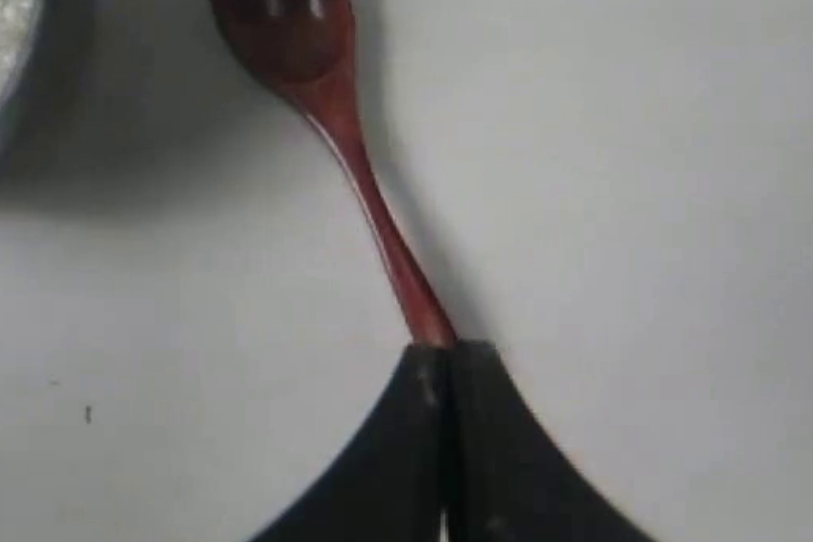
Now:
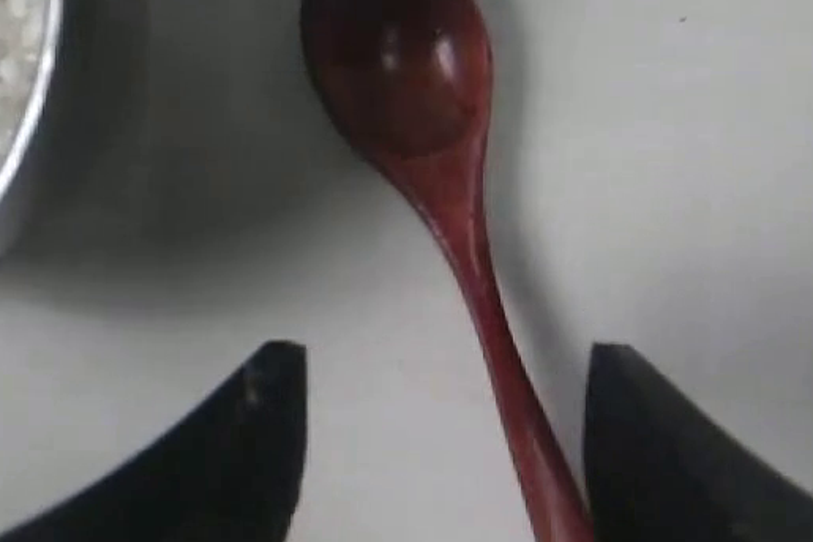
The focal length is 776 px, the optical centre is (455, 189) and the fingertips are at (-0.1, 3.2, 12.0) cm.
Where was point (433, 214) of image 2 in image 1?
[320, 122]
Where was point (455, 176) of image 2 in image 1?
[334, 95]
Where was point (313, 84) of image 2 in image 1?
[222, 35]
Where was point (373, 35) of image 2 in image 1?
out of view
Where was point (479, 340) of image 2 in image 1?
[363, 212]
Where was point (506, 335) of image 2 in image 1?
[383, 209]
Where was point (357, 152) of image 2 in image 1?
[258, 82]
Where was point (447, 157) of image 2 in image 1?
[326, 81]
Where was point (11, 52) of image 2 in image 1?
[11, 2]
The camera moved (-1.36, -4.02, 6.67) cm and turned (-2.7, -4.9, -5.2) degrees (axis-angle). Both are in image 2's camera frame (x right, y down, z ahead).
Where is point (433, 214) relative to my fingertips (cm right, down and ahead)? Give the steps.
In image 1: (320, 122)
Lens distortion: small
With the camera's turn undone = (320, 122) rotated by (2.7, 4.9, 5.2) degrees = (395, 77)
Parallax in y = 77 - 214 = -137 px
Pixels from centre = 77 - 189 = -112 px
Depth = (focal length × move down - pixels from centre × move ahead) / parallax = (776 × (-4.02) - (-112) × 6.67) / (-137) = (-3119.52 - (-747.04)) / (-137) = -2372.48 / (-137) = 17.3 cm
Right of the camera = (x - centre x) × depth / focal length = (433 - 455) × 17.3 / 776 = -0.5 cm
Down from the camera = (y - centre y) × depth / focal length = (214 - 189) × 17.3 / 776 = 0.6 cm
Offset = (right, down, depth) - fingertips = (-0.5, 0.6, 17.3) - (-0.1, 3.2, 12.0) = (-0.4, -2.6, 5.3) cm
Between the fingers? no
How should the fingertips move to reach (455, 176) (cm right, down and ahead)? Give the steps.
In image 1: (334, 95)
Lens distortion: small
With the camera's turn undone = (334, 95) rotated by (2.7, 4.9, 5.2) degrees = (411, 51)
Parallax in y = 51 - 176 = -125 px
Pixels from centre = 51 - 189 = -138 px
Depth = (focal length × move down - pixels from centre × move ahead) / parallax = (776 × (-4.02) - (-138) × 6.67) / (-125) = (-3119.52 - (-920.46)) / (-125) = -2199.06 / (-125) = 17.6 cm
Right of the camera = (x - centre x) × depth / focal length = (455 - 455) × 17.6 / 776 = 0.0 cm
Down from the camera = (y - centre y) × depth / focal length = (176 - 189) × 17.6 / 776 = -0.3 cm
Offset = (right, down, depth) - fingertips = (0.0, -0.3, 17.6) - (-0.1, 3.2, 12.0) = (0.1, -3.5, 5.6) cm
Between the fingers? no
